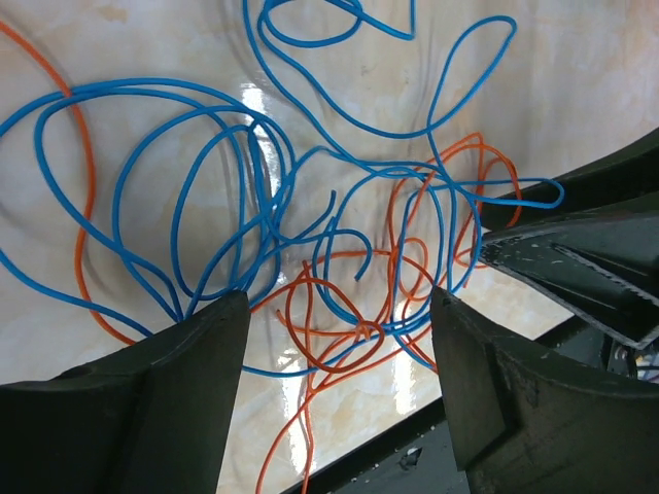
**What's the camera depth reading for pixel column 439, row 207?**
20.5 cm

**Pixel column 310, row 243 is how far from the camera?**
17.1 cm

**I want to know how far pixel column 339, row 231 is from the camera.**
17.6 cm

